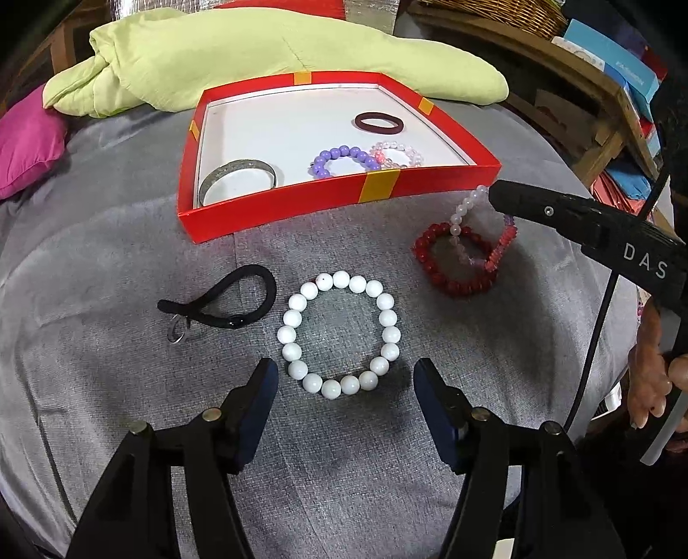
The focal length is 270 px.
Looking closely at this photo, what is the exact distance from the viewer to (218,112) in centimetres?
24.7

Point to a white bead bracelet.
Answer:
(339, 333)

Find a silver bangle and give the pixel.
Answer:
(237, 177)

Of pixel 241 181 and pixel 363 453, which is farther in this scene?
pixel 241 181

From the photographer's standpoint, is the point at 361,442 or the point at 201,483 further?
the point at 361,442

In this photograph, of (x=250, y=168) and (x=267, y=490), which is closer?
(x=267, y=490)

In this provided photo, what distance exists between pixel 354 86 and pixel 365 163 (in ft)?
0.76

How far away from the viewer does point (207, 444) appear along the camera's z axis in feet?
0.20

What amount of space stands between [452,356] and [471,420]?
0.07 m

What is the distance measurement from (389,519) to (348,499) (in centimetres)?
2.6

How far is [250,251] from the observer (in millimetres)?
156

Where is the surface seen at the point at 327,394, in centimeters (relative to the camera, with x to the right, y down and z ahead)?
(-0.8, 4.7, 11.9)

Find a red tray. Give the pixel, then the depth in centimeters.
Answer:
(275, 202), 15.5 centimeters

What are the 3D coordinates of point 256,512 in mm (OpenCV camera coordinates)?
(-43, 107, 92)

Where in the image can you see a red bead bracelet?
(456, 266)

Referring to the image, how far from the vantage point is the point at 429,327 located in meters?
0.14

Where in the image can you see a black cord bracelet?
(223, 301)

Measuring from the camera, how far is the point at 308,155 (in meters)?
0.20

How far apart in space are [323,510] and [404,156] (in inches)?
10.55

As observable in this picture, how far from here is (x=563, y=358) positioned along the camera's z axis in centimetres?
14.3

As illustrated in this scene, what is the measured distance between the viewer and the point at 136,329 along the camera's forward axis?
0.404 ft

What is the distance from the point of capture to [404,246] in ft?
0.55

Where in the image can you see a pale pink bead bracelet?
[462, 215]
